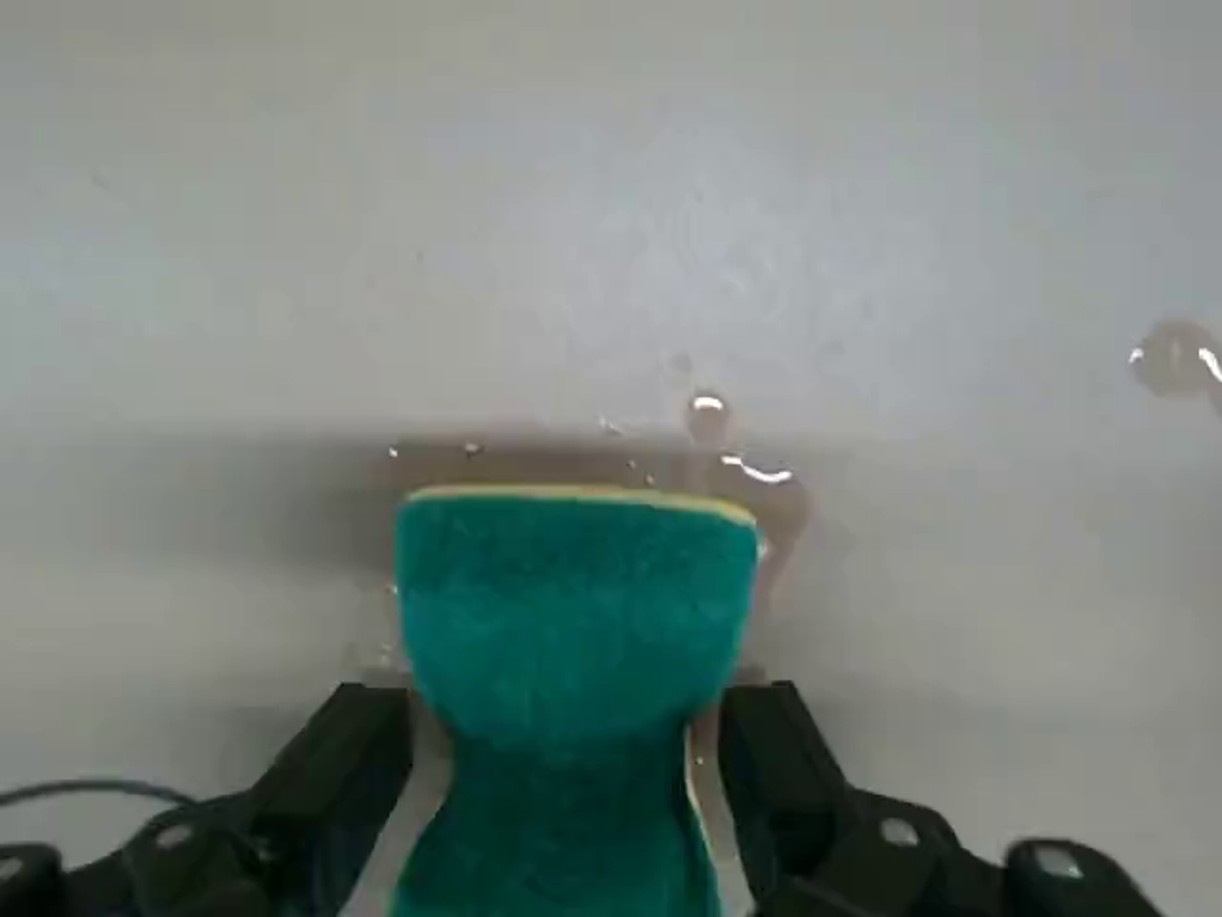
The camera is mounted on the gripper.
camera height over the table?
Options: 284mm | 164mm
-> 164mm
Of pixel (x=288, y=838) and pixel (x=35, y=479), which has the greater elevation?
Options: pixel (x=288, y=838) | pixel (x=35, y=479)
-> pixel (x=288, y=838)
